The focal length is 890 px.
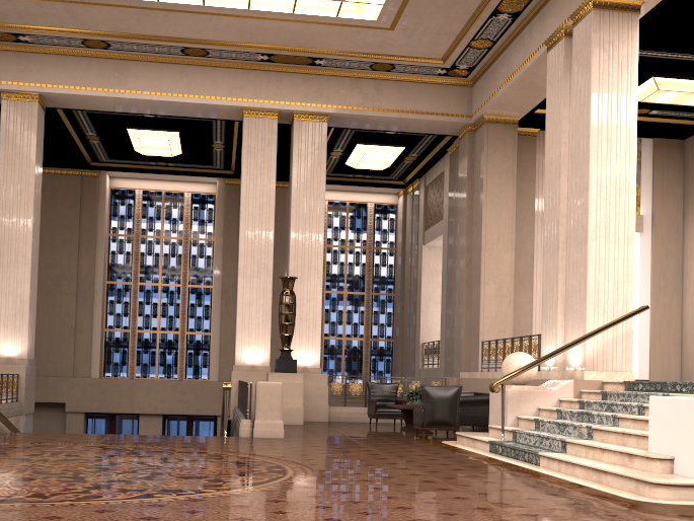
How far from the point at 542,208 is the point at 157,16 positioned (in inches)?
344

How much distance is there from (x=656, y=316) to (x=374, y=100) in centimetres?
765

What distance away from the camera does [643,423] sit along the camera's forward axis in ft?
30.0

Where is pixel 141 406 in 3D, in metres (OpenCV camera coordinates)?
(-5.54, 3.93, 23.74)

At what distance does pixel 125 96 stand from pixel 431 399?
359 inches

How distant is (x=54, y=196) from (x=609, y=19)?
1643cm

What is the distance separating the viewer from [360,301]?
25985 millimetres

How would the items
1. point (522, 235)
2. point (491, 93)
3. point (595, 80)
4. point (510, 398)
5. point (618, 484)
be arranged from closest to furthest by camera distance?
point (618, 484) < point (510, 398) < point (595, 80) < point (491, 93) < point (522, 235)

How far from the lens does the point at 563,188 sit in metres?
13.7

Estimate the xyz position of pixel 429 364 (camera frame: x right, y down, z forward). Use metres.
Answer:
(2.10, 2.66, 22.73)

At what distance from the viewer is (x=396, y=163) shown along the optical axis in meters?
23.6

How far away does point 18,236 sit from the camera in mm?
17692

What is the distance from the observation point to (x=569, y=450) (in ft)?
31.1

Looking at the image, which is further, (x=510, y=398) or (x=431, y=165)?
(x=431, y=165)

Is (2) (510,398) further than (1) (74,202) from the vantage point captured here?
No

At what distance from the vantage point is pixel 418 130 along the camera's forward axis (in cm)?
1985

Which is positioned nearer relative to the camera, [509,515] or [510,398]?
[509,515]

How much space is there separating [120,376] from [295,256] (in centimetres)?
885

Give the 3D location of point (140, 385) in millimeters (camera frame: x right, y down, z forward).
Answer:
(-5573, 3370, 23829)

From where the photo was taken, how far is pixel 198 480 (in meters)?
7.37

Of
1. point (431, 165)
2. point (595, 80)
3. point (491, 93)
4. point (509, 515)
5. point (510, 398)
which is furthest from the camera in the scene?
point (431, 165)

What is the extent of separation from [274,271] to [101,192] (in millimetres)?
5168

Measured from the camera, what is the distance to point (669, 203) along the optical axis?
19.8 metres
